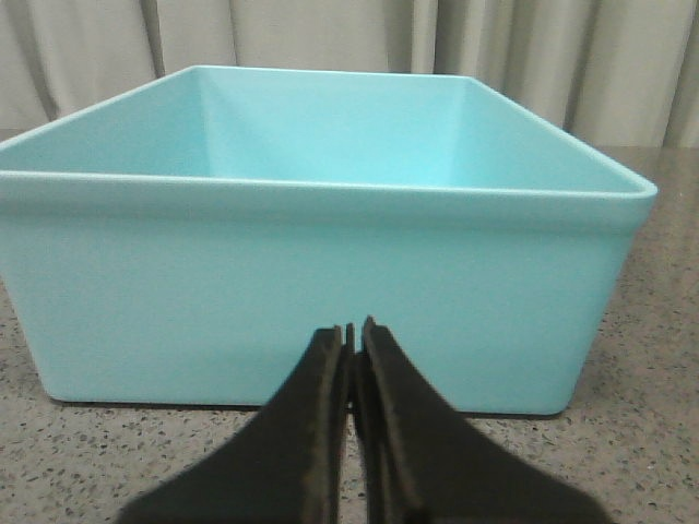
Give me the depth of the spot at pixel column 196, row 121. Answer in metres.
0.445 m.

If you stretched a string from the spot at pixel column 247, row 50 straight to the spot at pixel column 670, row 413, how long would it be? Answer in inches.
Estimated: 22.1 in.

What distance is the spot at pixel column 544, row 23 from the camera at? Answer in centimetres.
Depth: 65.0 cm.

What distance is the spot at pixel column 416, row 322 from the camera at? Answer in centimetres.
Its depth is about 20.0 cm.

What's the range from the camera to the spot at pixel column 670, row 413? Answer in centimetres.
23.1 cm.

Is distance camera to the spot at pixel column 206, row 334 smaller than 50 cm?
yes

